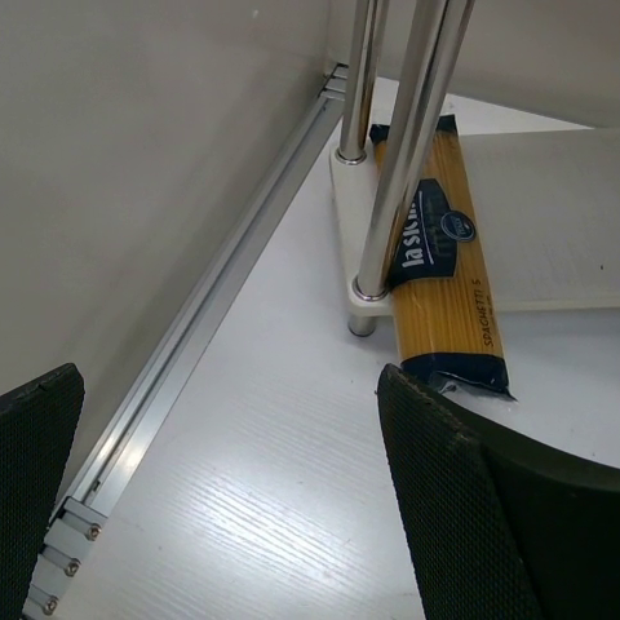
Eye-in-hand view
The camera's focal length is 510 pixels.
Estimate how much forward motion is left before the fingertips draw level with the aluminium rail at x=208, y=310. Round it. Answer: 24 cm in the pointing direction.
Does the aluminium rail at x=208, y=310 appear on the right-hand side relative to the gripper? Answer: No.
